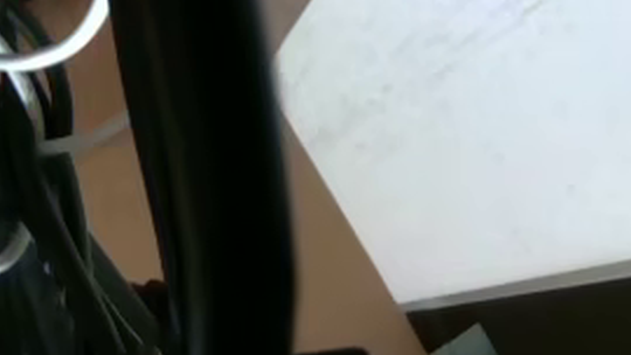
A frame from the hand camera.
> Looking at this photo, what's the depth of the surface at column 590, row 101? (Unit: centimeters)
Around 57.1 cm.
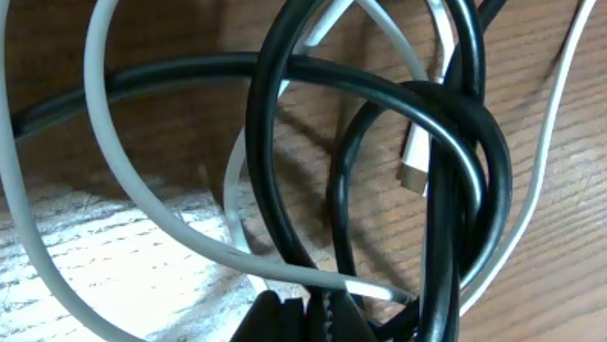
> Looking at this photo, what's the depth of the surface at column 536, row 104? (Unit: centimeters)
Around 15.1 cm.
